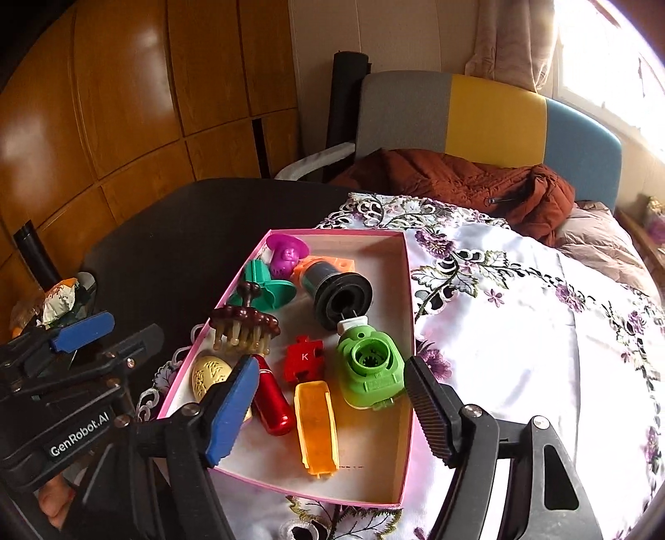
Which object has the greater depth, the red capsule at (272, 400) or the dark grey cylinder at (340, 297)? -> Looking at the red capsule at (272, 400) and the dark grey cylinder at (340, 297), the one further back is the dark grey cylinder.
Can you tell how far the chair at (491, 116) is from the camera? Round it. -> Measured from the camera, the chair at (491, 116) is 60 cm away.
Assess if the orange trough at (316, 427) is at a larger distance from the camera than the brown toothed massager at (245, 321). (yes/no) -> no
